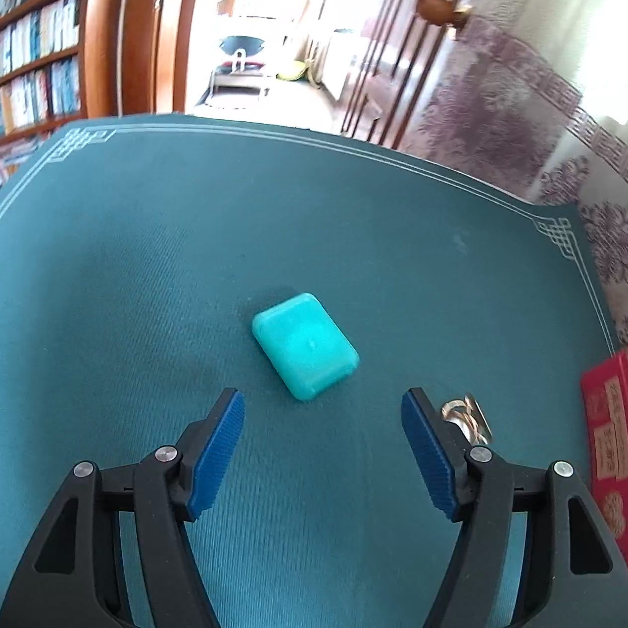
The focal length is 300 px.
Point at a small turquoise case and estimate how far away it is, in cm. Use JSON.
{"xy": [305, 345], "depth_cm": 14.9}
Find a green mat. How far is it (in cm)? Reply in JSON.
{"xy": [128, 262], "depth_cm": 16.7}
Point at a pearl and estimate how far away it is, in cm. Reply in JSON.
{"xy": [467, 415], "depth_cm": 14.6}
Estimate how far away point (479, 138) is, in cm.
31.6
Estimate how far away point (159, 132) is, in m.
0.247
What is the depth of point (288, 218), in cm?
21.7
